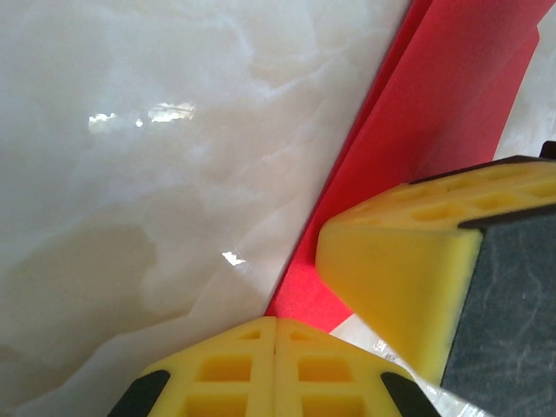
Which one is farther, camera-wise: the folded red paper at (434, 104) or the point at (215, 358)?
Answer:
The folded red paper at (434, 104)
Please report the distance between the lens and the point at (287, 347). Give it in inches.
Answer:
Around 2.9 in
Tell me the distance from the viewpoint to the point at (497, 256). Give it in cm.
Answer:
Around 5.9 cm
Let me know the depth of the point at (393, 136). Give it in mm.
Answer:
Around 107 mm
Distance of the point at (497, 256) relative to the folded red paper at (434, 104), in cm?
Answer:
Around 7.6 cm
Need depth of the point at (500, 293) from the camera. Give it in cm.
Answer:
Around 6.0 cm
